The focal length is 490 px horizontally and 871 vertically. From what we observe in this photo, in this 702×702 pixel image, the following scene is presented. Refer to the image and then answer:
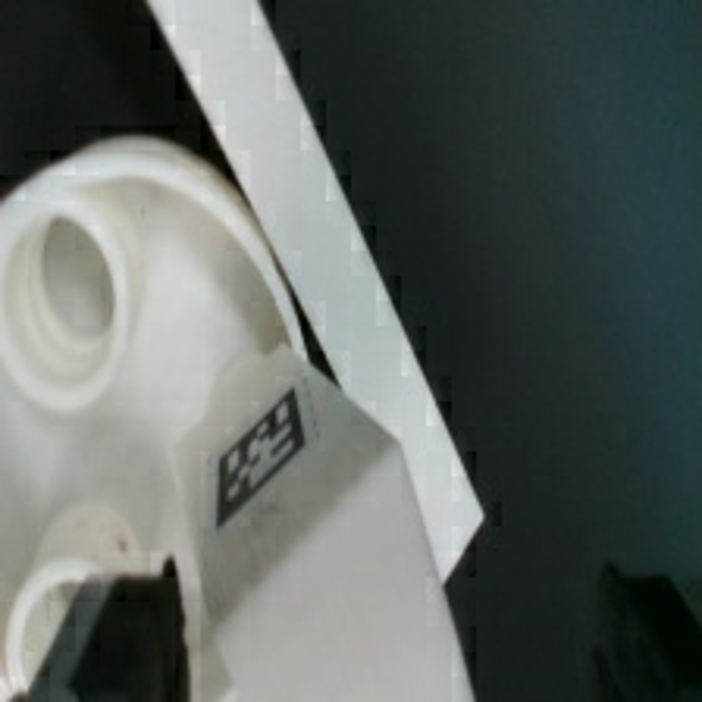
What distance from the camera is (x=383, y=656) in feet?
0.290

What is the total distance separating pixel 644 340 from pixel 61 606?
0.735ft

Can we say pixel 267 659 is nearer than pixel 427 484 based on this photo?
Yes

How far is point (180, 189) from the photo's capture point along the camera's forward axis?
0.423ft

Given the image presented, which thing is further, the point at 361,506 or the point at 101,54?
the point at 101,54

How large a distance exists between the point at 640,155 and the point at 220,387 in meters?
0.165

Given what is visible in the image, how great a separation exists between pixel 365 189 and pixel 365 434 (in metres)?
0.088

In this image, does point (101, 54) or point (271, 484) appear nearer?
point (271, 484)

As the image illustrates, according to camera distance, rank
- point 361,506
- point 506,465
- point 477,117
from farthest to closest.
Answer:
point 506,465, point 477,117, point 361,506

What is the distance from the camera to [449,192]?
0.583 feet

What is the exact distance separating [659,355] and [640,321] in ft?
0.046

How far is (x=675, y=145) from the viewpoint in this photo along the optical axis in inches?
7.72

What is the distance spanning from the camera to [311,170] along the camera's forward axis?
136mm

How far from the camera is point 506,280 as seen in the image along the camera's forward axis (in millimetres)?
188

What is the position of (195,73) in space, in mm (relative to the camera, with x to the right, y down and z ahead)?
(-40, -39, 125)

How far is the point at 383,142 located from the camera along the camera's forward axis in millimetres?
170

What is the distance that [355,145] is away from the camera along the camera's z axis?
167 mm

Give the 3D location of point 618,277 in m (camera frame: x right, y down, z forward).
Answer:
(0.105, -0.015, 0.199)

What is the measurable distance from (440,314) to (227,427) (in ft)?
0.285

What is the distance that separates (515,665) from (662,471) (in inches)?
3.18

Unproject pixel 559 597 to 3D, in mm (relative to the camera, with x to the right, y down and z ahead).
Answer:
(88, 62, 216)

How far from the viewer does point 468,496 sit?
163 mm

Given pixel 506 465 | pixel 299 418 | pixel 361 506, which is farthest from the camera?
pixel 506 465
